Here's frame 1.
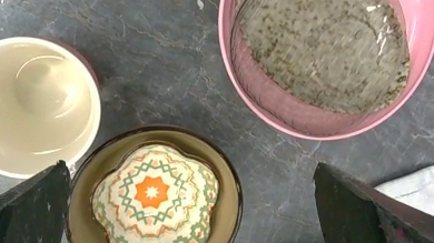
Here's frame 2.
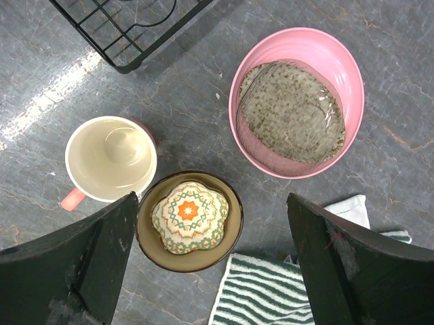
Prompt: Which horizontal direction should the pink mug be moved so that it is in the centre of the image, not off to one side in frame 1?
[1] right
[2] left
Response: [1] right

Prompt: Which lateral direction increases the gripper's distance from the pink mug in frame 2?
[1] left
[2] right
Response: [2] right

